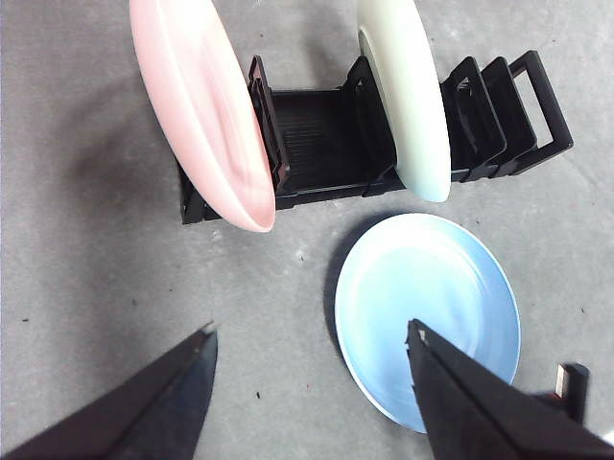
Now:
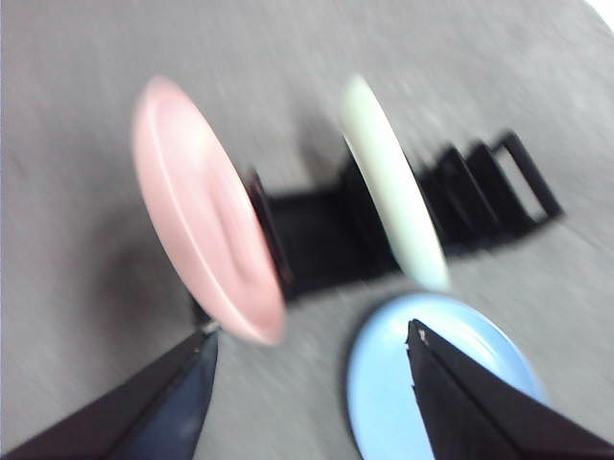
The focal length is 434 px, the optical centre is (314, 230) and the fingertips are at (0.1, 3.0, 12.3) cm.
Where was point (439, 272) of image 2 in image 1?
[444, 192]
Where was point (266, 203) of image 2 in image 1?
[268, 98]
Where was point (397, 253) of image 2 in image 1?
[404, 168]
